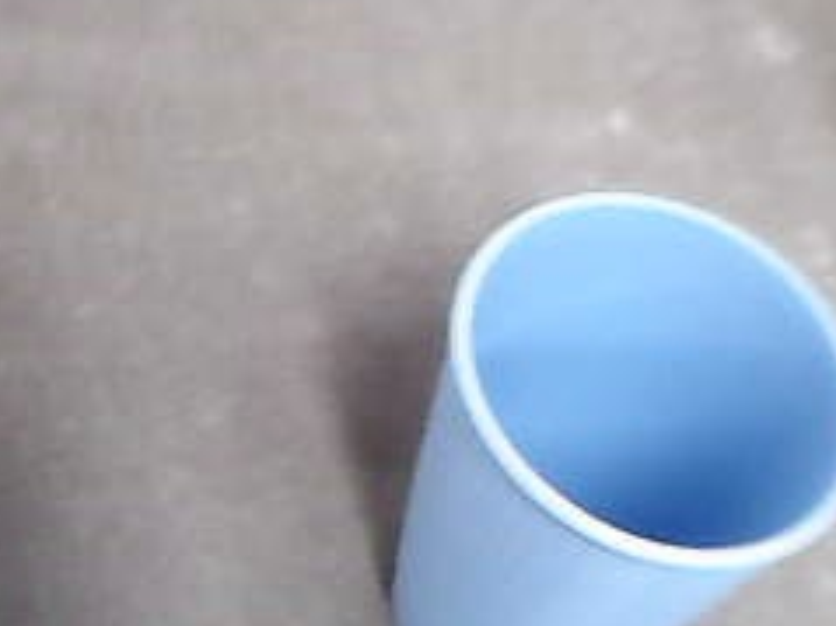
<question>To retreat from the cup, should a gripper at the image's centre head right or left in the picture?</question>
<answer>left</answer>
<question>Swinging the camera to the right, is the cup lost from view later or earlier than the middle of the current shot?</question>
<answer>later</answer>
